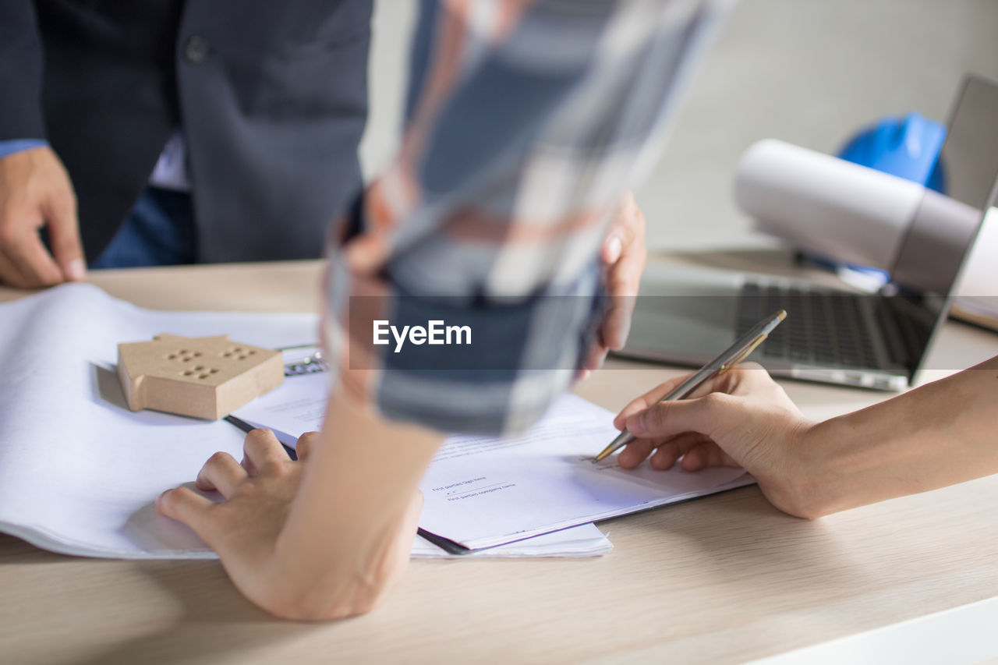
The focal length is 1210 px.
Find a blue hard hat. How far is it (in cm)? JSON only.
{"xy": [897, 159], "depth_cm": 128.3}
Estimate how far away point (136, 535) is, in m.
0.571
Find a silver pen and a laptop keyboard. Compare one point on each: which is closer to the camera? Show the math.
Silver pen: at (709, 372), depth ≈ 66.8 cm
Laptop keyboard: at (809, 326), depth ≈ 90.3 cm
Compare the depths: 66.8 < 90.3
Closer: silver pen
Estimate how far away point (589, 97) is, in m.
0.421
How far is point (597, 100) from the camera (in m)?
0.422
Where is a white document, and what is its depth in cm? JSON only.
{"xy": [515, 470], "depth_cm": 64.2}
